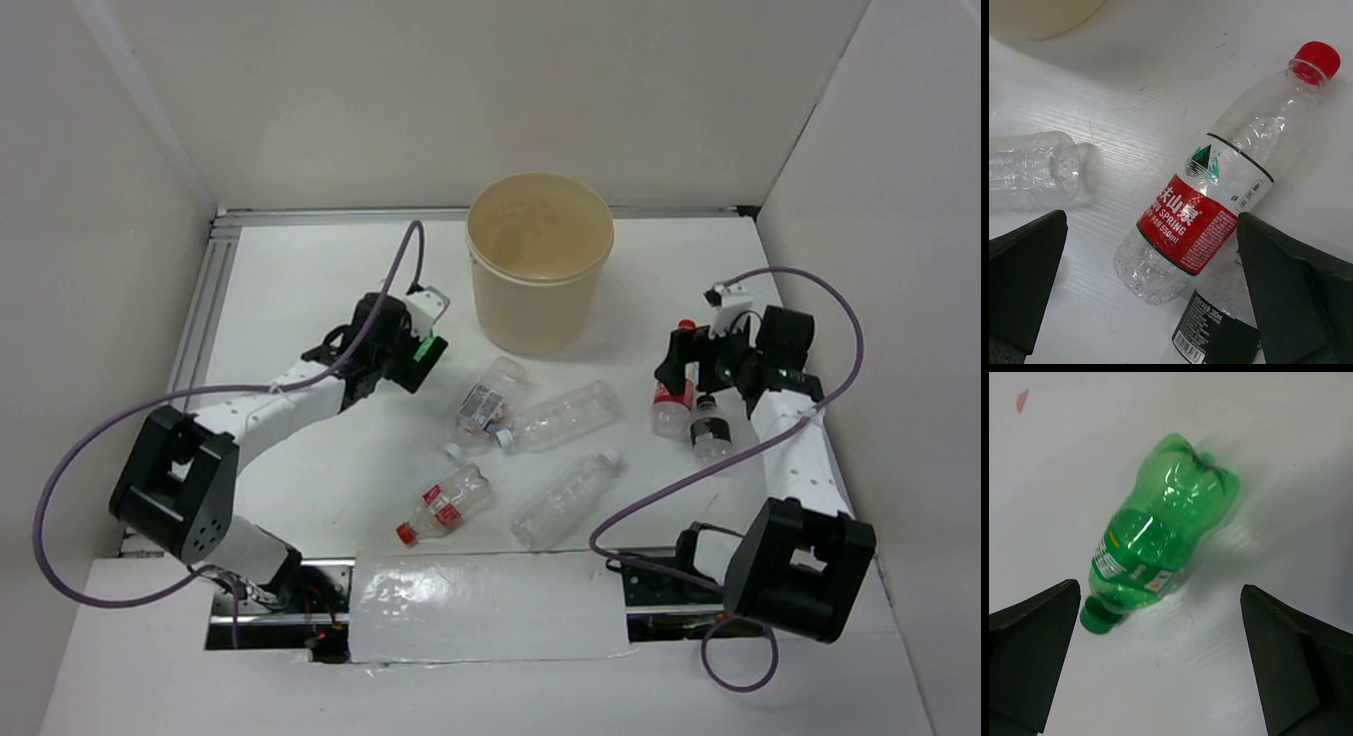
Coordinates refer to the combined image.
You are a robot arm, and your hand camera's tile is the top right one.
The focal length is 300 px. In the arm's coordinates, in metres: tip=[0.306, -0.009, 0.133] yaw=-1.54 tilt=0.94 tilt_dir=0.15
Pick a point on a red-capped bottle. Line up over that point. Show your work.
Red-capped bottle: at (1216, 189)
Where the gripper would land: (1167, 212)
Gap right in the image ≈ 0.034 m
Gap up in the image ≈ 0.016 m
Image right, in the arm's axes = (cos(yaw), sin(yaw)) = (cos(-1.54), sin(-1.54)) = (0.031, -1.000)
Image up, in the arm's axes = (-sin(yaw), cos(yaw)) = (1.000, 0.031)
Move = gap right · image right + gap up · image up = 0.034 · (0.031, -1.000) + 0.016 · (1.000, 0.031) = (0.017, -0.034) m
Goal = tip + move = (0.306, -0.009) + (0.017, -0.034) = (0.323, -0.043) m
Distance to move = √(0.017² + (-0.034)²) = 0.038 m
Already lined up (within 0.02 m)? 0.038 ≥ 0.02, so no
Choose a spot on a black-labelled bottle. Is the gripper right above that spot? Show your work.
Black-labelled bottle: at (1213, 331)
Where the gripper would land: (1167, 212)
Gap right in the image ≈ 0.031 m
Gap up in the image ≈ -0.082 m
Image right, in the arm's axes = (cos(yaw), sin(yaw)) = (cos(-1.54), sin(-1.54)) = (0.031, -1.000)
Image up, in the arm's axes = (-sin(yaw), cos(yaw)) = (1.000, 0.031)
Move = gap right · image right + gap up · image up = 0.031 · (0.031, -1.000) + (-0.082) · (1.000, 0.031) = (-0.081, -0.034) m
Goal = tip + move = (0.306, -0.009) + (-0.081, -0.034) = (0.225, -0.043) m
Distance to move = √((-0.081)² + (-0.034)²) = 0.088 m
Lined up (within 0.02 m)? 0.088 ≥ 0.02, so no
